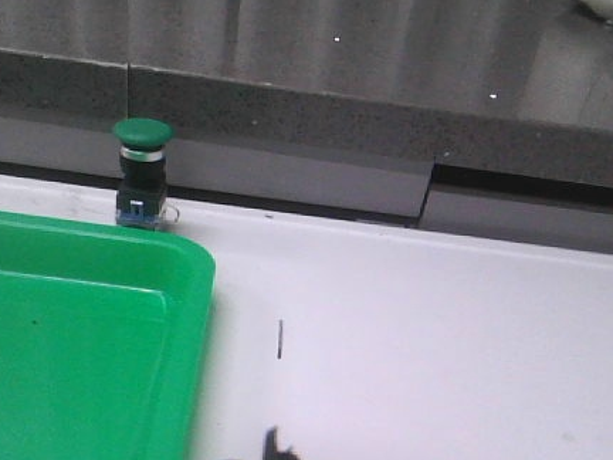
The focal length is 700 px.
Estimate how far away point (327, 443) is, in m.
0.336
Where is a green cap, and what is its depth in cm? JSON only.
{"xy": [139, 132], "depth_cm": 44.1}
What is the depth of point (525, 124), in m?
0.483
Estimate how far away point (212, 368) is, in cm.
37.3
